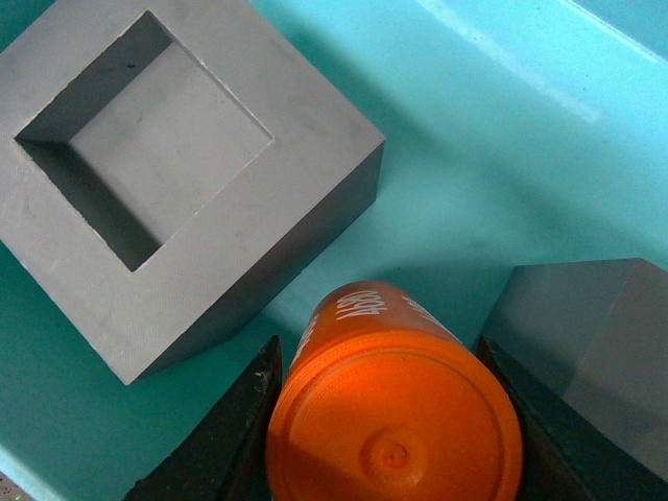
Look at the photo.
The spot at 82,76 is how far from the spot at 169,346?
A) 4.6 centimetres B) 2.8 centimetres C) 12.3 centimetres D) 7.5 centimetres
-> D
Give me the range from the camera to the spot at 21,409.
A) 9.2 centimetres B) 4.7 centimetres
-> A
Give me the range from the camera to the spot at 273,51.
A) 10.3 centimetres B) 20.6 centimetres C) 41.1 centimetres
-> A
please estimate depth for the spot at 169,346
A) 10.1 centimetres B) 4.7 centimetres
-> A
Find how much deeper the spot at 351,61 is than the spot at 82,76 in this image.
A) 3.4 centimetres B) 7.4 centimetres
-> B
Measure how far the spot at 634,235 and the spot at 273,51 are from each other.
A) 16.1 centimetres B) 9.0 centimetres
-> A
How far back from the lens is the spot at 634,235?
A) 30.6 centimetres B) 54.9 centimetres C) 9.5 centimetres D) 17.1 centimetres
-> D
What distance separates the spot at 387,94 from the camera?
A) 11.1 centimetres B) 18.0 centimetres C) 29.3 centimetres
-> B
